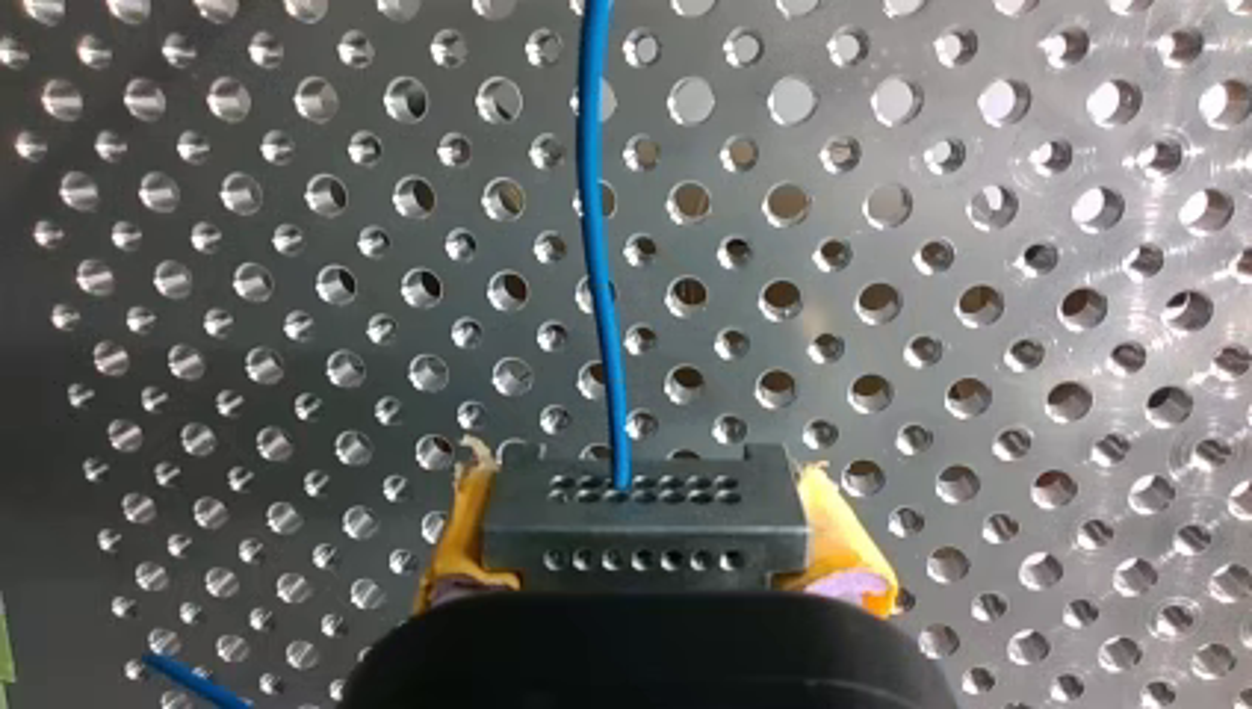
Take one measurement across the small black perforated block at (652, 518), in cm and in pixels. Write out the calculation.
Real size ≈ 4.3 cm
Edges: (485, 518), (804, 518)
Apparent size = 804 - 485 = 319 px
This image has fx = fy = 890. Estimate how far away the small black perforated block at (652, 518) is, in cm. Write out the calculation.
Depth = focal length · real size / apparent size = 890 · 4.3 / 319 = 12.0 cm
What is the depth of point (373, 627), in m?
0.230
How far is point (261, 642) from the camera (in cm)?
23.6
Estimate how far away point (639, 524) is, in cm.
11.8
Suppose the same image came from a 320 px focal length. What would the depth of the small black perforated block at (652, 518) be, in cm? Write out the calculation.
Depth = focal length · real size / apparent size = 320 · 4.3 / 319 = 4.3 cm
